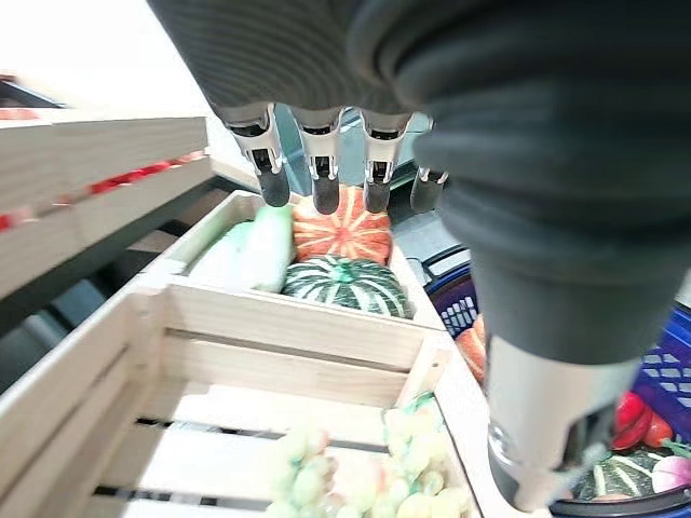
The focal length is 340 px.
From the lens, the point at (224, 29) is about 0.060m away.
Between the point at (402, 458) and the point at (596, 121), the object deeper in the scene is the point at (402, 458).
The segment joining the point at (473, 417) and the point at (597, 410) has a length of 0.326m.
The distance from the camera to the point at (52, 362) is 0.222m.
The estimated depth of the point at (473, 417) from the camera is 0.358m.
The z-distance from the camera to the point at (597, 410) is 0.065m.
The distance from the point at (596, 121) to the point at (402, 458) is 0.362m.
